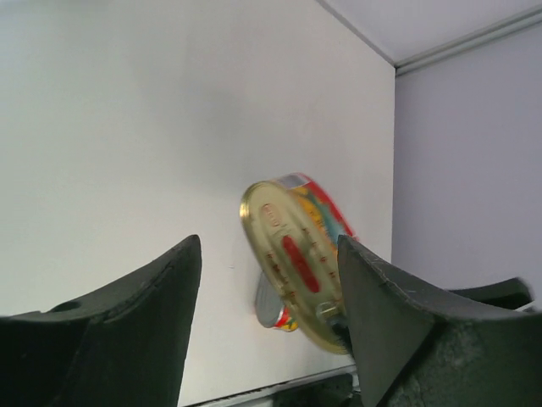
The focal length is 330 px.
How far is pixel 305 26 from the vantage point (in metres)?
0.623

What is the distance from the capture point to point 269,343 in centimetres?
51.3

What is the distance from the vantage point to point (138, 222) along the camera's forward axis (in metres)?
0.391

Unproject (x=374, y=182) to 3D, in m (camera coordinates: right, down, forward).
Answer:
(0.229, -0.048, 0.747)

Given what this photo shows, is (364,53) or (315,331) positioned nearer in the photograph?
(315,331)

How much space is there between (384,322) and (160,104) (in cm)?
40.6

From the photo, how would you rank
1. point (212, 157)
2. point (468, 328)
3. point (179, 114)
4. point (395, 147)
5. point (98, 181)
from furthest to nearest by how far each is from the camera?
point (395, 147), point (212, 157), point (179, 114), point (98, 181), point (468, 328)

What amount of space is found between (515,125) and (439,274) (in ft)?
1.145

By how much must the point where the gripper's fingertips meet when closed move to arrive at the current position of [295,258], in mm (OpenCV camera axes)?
(19, 23, 104)

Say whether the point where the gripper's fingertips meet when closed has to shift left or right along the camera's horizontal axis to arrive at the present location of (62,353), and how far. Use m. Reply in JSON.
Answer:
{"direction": "left", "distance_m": 0.032}

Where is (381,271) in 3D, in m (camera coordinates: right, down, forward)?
(0.033, 0.021, 0.100)

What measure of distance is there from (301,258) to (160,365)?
0.164 meters

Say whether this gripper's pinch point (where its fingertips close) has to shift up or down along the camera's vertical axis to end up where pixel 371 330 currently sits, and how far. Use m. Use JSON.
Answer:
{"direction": "down", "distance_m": 0.020}

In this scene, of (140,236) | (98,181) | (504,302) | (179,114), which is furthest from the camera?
(179,114)

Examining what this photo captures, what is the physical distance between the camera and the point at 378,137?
0.772 metres

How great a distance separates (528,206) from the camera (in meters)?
0.632

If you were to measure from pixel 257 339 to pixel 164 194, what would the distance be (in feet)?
0.849

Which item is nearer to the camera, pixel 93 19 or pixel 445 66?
pixel 93 19

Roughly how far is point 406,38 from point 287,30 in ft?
1.158

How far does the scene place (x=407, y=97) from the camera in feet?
2.835

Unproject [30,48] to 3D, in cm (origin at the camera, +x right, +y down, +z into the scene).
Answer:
(-24.5, -15.7, 33.0)

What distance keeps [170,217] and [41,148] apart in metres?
0.155

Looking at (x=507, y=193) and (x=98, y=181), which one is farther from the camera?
(x=507, y=193)

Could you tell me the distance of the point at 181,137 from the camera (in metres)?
0.436

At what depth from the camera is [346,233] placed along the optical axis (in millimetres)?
253

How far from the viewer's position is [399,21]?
2.374 feet

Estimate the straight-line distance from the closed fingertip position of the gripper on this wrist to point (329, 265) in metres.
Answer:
0.101
